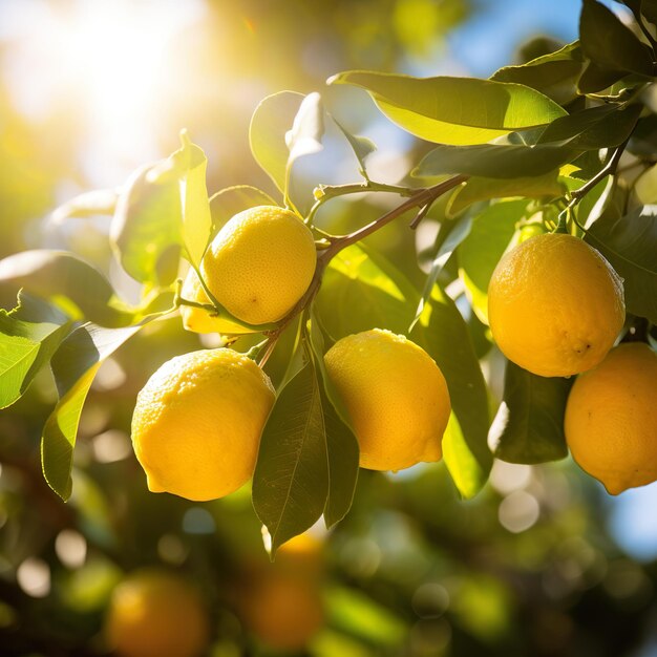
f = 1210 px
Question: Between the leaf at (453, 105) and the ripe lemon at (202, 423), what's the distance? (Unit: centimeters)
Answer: approximately 18.4 centimetres

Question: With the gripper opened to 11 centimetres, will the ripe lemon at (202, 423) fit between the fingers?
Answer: yes

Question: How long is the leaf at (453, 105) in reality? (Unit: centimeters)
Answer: approximately 10.8 centimetres

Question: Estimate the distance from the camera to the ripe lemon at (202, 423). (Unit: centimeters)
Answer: approximately 54.1 centimetres

